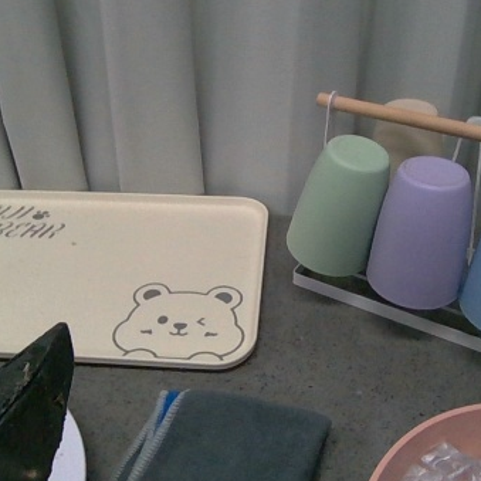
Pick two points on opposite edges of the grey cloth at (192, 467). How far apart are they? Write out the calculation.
Actual size ≈ 13.1 cm
Edges: (119, 467), (315, 467)
Size in the image = 315 - 119 = 196 px
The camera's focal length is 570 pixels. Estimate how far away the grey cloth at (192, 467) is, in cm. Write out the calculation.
Distance from the camera = focal length × actual size / size in the image = 570 × 13.1 / 196 = 38.1 cm
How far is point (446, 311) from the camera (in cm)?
48.6
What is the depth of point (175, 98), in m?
0.619
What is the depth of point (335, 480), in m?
0.380
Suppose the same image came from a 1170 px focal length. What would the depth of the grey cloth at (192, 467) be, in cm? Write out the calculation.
Distance from the camera = focal length × actual size / size in the image = 1170 × 13.1 / 196 = 78.2 cm
